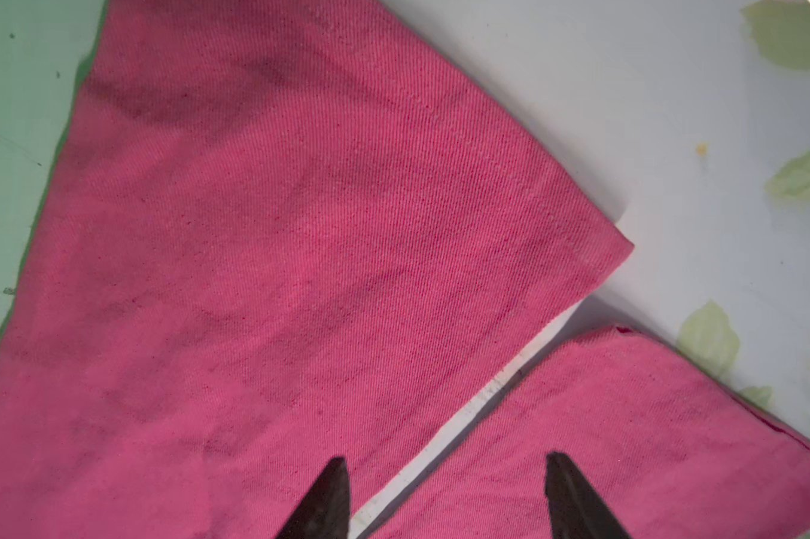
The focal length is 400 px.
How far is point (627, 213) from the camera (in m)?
0.174
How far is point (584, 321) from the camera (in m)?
0.197
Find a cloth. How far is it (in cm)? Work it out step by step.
Location: (311, 235)
Endpoints: (39, 219), (498, 368)
Size in pixels = √((498 - 39)² + (368 - 219)²) = 483 px
Physical size ≈ 22.6 cm
Depth = focal length · physical size / size in pixels = 400 · 22.6 / 483 = 18.7 cm
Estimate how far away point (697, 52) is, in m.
0.148
